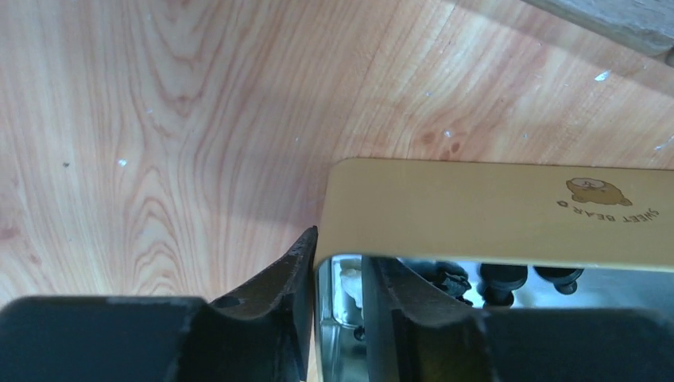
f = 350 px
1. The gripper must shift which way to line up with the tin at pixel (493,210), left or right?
right
